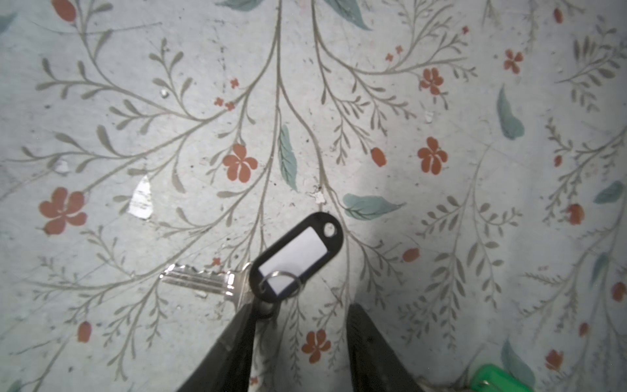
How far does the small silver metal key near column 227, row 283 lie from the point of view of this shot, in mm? Approximately 100 mm.
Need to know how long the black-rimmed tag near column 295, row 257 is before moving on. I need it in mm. Around 49 mm long.
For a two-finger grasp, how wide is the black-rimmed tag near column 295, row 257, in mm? roughly 22 mm
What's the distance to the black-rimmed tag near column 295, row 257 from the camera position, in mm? Roughly 101 mm from the viewpoint.
